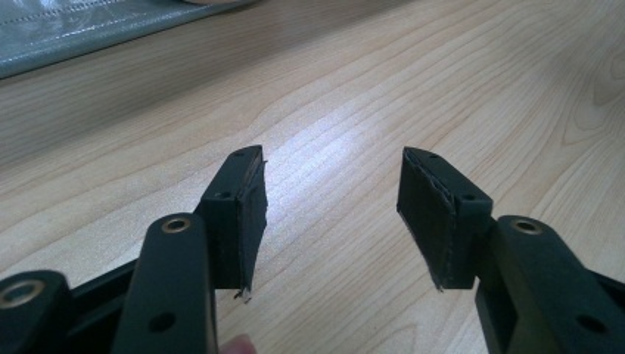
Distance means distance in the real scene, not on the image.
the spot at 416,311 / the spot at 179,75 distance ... 6.5 inches
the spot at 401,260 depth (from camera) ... 6.0 inches
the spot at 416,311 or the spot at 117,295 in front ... the spot at 117,295
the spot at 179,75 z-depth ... 6.6 inches
